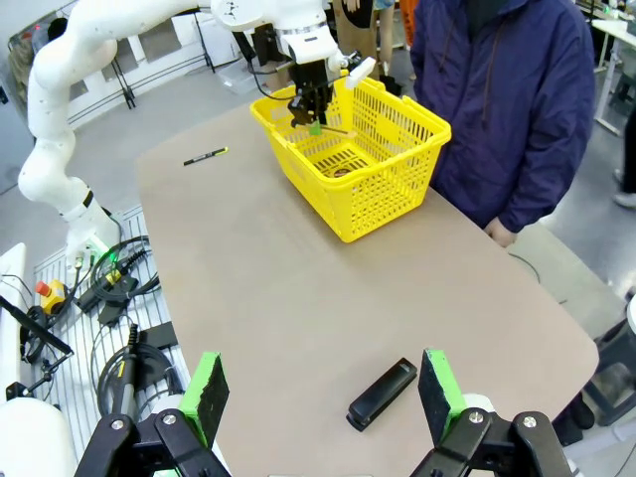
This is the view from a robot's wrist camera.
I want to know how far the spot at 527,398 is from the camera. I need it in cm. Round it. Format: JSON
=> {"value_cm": 45}
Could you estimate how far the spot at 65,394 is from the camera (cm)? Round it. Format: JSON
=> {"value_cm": 70}
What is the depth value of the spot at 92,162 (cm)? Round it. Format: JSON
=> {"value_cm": 286}
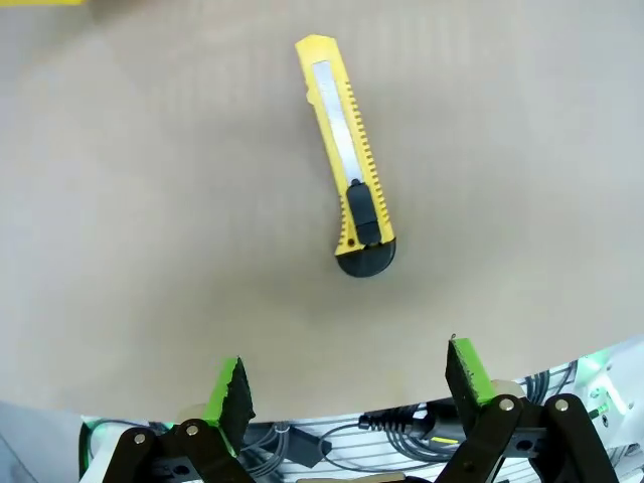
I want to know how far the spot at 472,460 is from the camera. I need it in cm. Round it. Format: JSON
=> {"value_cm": 7}
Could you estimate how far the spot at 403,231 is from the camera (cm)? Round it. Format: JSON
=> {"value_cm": 22}
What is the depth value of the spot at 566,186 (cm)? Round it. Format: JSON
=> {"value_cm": 20}
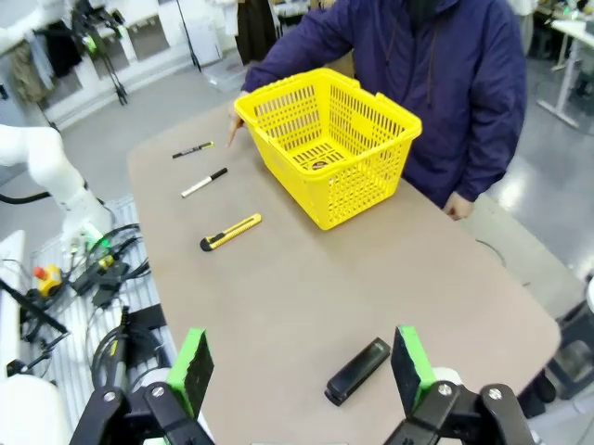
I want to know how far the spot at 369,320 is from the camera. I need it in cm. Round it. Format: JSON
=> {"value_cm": 55}
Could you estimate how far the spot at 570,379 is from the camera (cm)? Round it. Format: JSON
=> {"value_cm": 103}
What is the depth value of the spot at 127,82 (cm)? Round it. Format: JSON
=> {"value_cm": 363}
